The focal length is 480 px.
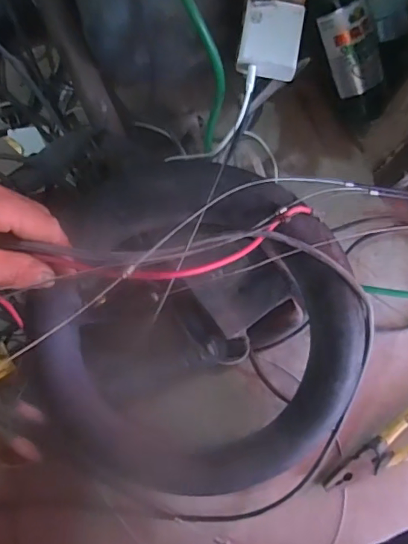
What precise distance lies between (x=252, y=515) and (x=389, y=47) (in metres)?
0.572

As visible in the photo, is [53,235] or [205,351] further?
[205,351]

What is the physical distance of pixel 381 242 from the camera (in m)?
0.613

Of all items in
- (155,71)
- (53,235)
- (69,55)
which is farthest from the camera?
(69,55)

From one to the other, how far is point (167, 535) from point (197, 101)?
0.523 meters

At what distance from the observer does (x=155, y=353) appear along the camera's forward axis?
55.7 centimetres

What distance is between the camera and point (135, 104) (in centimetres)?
62.2

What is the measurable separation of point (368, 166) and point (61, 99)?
40.2cm

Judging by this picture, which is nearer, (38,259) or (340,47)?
(38,259)

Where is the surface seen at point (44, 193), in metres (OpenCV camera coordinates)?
(-0.204, -0.099, 0.628)

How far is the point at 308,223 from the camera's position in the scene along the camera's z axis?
1.530 ft

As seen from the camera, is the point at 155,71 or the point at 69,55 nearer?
the point at 155,71

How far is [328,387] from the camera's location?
508 mm

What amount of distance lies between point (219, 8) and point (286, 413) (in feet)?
1.504

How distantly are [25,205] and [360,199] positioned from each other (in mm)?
426

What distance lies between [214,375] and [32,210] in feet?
1.019

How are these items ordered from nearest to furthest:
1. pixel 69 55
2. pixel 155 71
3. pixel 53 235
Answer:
pixel 53 235 → pixel 155 71 → pixel 69 55

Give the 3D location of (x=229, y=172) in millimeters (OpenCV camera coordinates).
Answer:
(25, -96, 469)

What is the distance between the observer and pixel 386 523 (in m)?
0.554

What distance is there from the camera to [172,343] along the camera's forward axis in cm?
55.3

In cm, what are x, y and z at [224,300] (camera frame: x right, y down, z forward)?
(2.2, 3.0, 50.3)

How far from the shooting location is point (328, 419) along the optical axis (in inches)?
20.29

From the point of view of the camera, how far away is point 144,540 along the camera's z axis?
554 mm
